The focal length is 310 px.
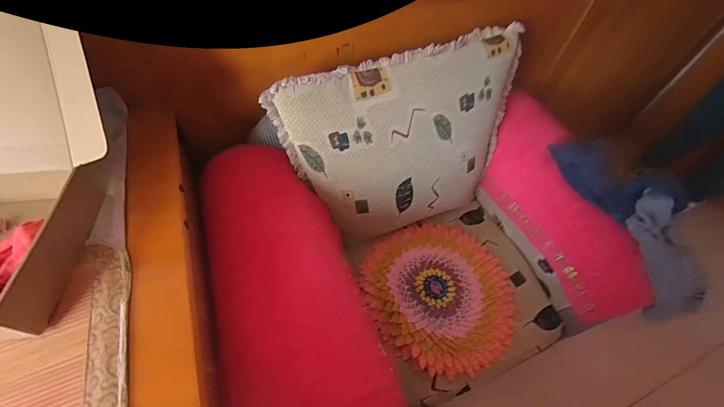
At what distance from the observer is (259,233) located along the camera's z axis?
67.0 cm

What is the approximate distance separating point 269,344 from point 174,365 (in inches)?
6.50

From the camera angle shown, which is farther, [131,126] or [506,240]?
[506,240]

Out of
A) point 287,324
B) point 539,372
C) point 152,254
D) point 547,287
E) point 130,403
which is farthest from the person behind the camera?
point 539,372

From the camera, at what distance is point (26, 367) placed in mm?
429

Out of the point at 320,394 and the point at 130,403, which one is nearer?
the point at 130,403

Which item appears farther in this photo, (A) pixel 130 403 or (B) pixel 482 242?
(B) pixel 482 242

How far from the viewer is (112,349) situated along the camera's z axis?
43.6 cm

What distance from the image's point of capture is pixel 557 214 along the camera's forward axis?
0.83 m

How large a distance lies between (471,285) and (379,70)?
62.3 cm

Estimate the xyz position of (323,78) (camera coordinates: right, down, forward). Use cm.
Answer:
(-8.5, -27.6, 68.8)

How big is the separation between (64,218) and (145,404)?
316 mm

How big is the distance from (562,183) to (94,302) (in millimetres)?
1033

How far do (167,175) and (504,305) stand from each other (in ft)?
2.88

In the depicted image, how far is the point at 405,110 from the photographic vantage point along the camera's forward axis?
76.8 centimetres

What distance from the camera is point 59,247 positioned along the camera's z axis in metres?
0.48

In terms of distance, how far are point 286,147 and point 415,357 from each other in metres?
0.60

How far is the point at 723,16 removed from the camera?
1260 millimetres

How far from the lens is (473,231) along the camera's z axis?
3.235 ft

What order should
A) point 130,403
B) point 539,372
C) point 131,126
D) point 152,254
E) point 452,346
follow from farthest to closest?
point 539,372 → point 452,346 → point 131,126 → point 152,254 → point 130,403

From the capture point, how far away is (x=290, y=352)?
1.861 feet

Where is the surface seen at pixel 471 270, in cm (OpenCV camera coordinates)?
(31.9, 19.5, 90.7)

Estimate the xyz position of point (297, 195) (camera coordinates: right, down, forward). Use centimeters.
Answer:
(-15.6, -1.9, 75.2)
